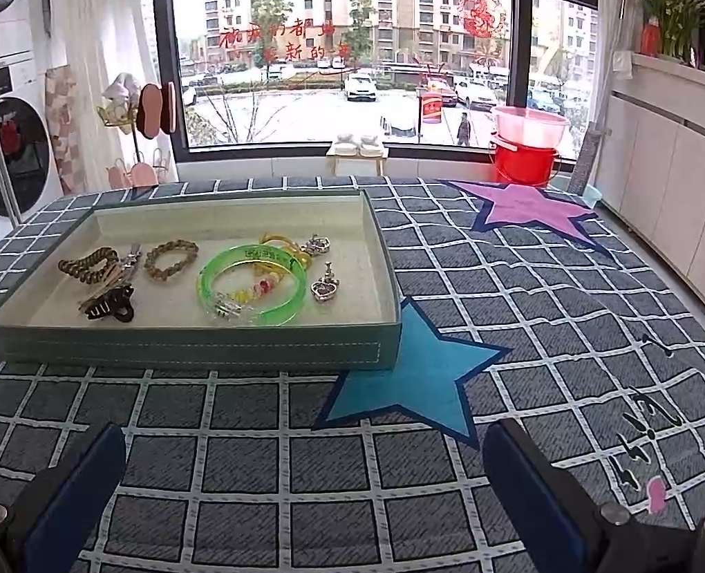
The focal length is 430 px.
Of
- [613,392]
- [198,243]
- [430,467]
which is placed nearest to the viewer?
[430,467]

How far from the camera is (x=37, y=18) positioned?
136.5 cm

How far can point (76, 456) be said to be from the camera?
7.4 cm

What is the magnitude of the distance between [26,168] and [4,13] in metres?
0.705

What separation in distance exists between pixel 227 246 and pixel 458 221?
23.7 cm

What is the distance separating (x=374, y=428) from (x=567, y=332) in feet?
0.559

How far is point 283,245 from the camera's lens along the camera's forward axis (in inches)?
14.79

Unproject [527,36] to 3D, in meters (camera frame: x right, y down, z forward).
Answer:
(0.911, -1.240, 1.734)

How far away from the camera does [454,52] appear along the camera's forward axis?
1846mm

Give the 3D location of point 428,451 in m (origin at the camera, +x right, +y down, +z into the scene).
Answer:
(0.041, 0.084, 0.205)

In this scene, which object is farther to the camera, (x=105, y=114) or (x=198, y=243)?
(x=105, y=114)

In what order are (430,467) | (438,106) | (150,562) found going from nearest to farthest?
(150,562) < (430,467) < (438,106)

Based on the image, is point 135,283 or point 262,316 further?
point 135,283

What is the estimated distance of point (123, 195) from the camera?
0.501m

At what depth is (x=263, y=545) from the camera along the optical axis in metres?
0.157

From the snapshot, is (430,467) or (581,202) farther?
(581,202)

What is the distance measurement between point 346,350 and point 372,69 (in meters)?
1.998

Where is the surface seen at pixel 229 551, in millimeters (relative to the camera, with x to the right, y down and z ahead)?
(-50, 114, 152)

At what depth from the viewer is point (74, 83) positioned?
1.456 metres

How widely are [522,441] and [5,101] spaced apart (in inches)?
74.28

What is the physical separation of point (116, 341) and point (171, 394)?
4.8 centimetres

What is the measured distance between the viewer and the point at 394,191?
1.646 ft

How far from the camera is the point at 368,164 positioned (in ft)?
6.367
